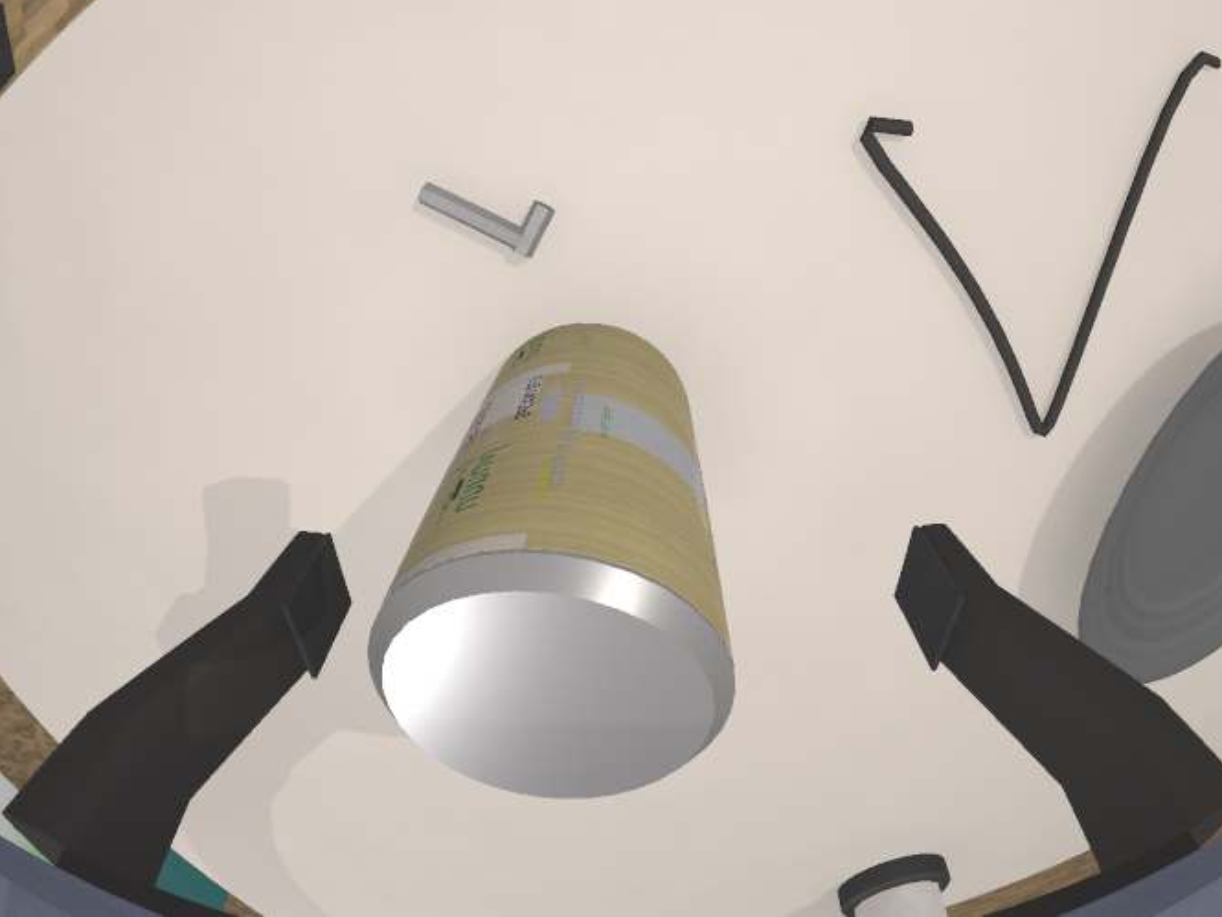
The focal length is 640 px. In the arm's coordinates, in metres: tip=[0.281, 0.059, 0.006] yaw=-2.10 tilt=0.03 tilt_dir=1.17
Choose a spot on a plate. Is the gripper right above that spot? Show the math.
Plate: at (1200, 517)
Where the gripper would land: (628, 377)
Error right in the picture ≈ 0.289 m
Error up in the picture ≈ -0.068 m
Picture right, in the arm's axes = (cos(yaw), sin(yaw)) = (cos(-2.10), sin(-2.10)) = (-0.505, -0.863)
Picture up, in the arm's axes = (-sin(yaw), cos(yaw)) = (0.863, -0.505)
Move = error right × picture right + error up × picture up = 0.289 × (-0.505, -0.863) + (-0.068) × (0.863, -0.505) = (-0.205, -0.215) m
New position = tip + move = (0.281, 0.059) + (-0.205, -0.215) = (0.076, -0.156) m
Length of the move = √((-0.205)² + (-0.215)²) = 0.297 m
Lined up (within 0.02 m)? 0.297 ≥ 0.02, so no
